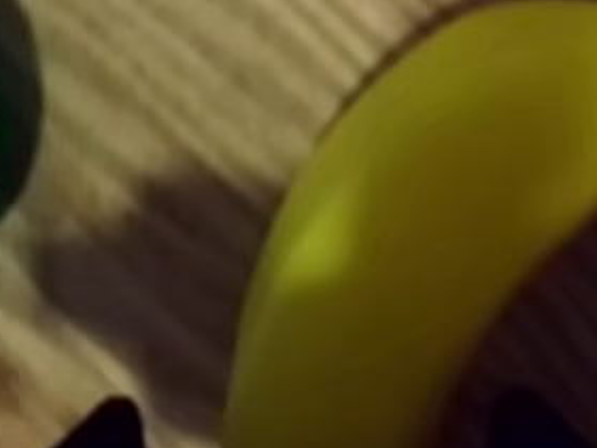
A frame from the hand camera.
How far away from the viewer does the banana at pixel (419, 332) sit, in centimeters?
10.5 centimeters
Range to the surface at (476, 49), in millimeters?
98 millimeters
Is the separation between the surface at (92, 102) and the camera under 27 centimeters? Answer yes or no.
yes
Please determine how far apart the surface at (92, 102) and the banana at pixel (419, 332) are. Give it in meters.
0.078 meters
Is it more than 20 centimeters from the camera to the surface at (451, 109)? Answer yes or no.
no
